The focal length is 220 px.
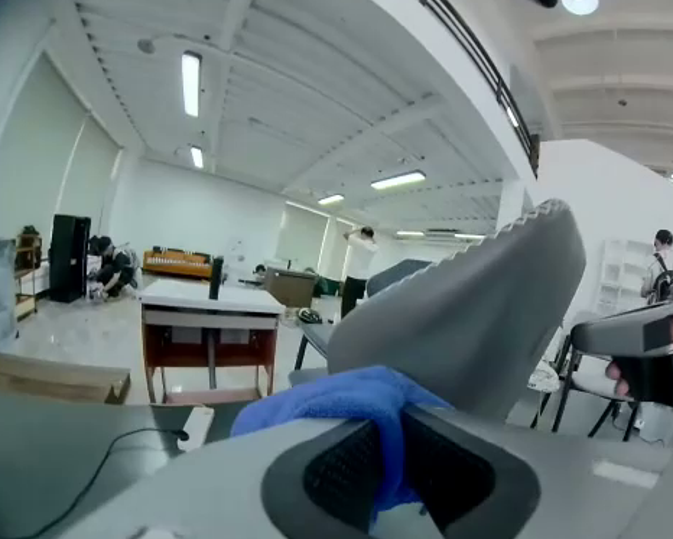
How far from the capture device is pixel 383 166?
146.42 inches

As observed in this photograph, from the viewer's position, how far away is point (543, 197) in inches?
98.68

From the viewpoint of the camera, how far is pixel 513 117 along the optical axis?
89.10 inches

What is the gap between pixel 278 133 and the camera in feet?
11.24

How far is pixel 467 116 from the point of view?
164.7 centimetres

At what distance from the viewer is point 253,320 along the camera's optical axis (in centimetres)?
96.7

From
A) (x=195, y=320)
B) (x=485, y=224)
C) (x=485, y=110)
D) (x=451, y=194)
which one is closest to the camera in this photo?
(x=195, y=320)

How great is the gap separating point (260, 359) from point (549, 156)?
481.8cm

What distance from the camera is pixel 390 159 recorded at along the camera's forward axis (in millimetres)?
3410

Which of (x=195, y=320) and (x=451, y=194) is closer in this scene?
(x=195, y=320)

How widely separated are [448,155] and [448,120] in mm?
760

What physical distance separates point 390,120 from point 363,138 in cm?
54.2

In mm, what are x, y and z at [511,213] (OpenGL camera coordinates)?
(2177, 807, -2227)

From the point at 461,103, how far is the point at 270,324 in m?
2.27

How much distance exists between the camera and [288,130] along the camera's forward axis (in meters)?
3.29

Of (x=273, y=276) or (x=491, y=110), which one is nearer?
(x=491, y=110)

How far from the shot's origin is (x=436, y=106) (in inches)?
69.01

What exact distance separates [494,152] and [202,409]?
3.23 metres

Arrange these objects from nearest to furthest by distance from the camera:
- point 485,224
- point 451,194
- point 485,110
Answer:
point 485,110 → point 451,194 → point 485,224

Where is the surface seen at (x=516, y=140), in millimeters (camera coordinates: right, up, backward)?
(2081, 1703, -1974)

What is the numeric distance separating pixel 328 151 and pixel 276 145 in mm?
974

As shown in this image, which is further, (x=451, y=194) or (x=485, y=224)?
(x=485, y=224)

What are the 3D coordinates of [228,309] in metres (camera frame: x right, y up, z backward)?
(-0.454, -0.158, -0.901)
